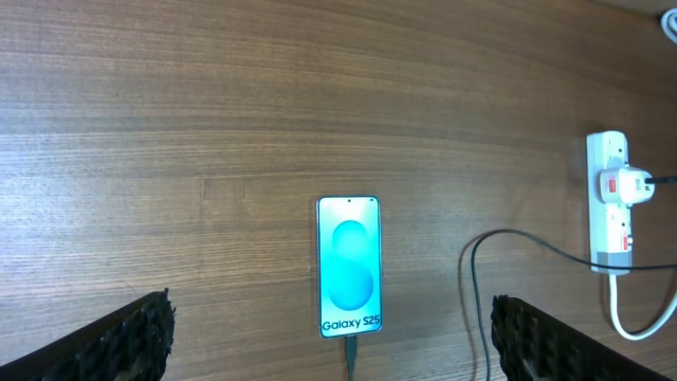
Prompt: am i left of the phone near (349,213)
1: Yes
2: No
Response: 1

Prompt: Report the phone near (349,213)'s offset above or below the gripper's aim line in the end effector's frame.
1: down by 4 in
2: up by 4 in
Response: 1

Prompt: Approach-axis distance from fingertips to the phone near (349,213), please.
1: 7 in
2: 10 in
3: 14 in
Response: 2

